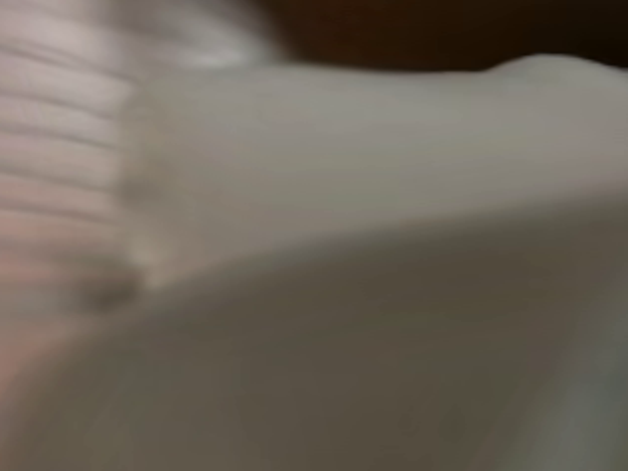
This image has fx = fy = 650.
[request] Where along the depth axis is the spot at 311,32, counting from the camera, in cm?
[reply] 10.3
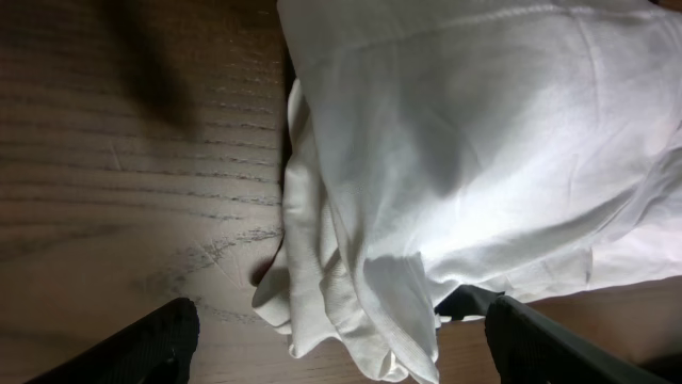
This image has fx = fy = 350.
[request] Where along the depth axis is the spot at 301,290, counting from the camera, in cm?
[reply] 15.2
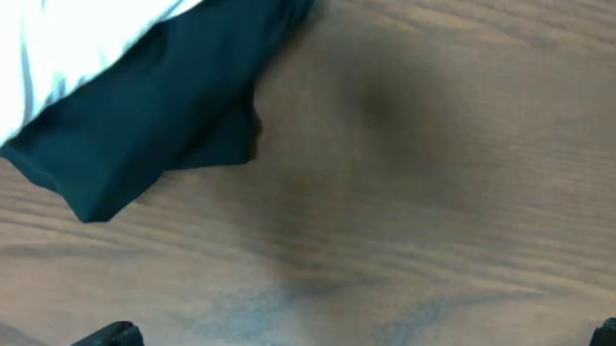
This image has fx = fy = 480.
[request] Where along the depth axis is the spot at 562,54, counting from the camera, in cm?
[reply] 33.4
